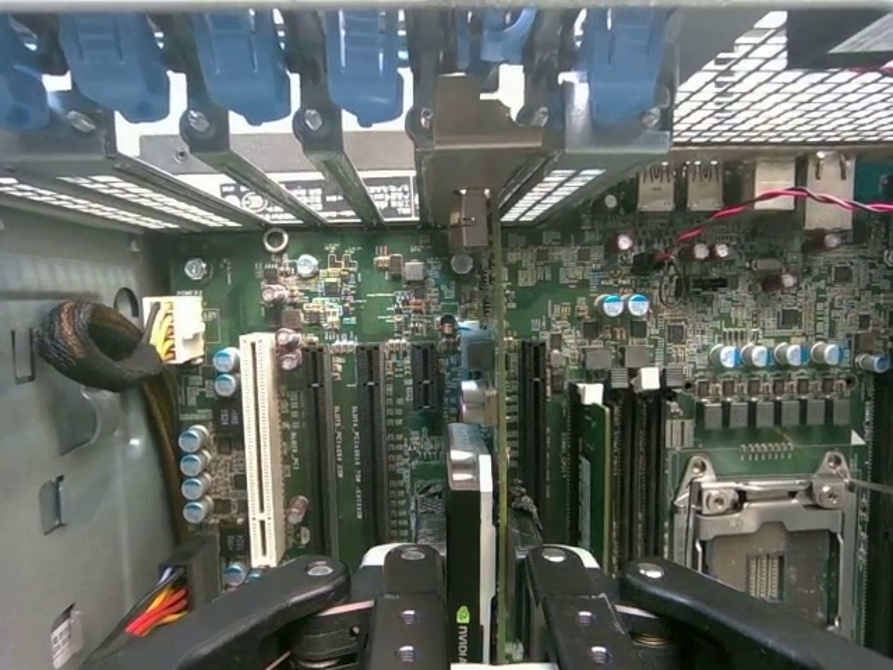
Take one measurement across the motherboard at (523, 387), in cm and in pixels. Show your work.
True size ≈ 26.8 cm
Edge pixels: (197, 360), (874, 416)
Size in the image = √((874 − 197)² + (416 − 360)²) = 679 px
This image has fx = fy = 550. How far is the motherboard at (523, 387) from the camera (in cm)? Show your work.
Depth = focal length × true size ÷ size in the image = 550 × 26.8 ÷ 679 = 21.7 cm
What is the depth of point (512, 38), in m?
0.089
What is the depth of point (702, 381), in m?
0.215
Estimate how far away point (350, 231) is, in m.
0.206
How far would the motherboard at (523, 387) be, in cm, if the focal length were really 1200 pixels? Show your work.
Depth = focal length × true size ÷ size in the image = 1200 × 26.8 ÷ 679 = 47.4 cm
